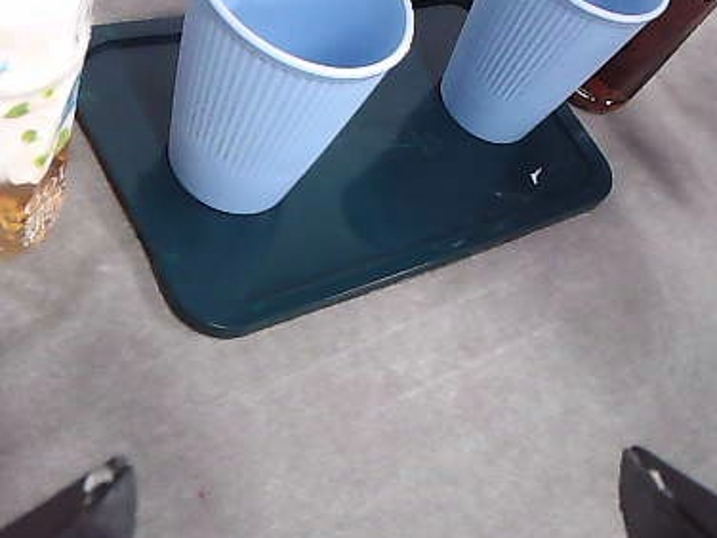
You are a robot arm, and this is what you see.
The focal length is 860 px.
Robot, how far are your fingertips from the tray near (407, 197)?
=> 312 mm
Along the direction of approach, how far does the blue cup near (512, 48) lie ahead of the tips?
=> 322 mm
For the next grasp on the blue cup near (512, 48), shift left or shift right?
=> Right
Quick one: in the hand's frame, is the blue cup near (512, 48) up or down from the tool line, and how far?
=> 25 mm up
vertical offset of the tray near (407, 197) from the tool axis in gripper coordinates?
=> 45 mm down
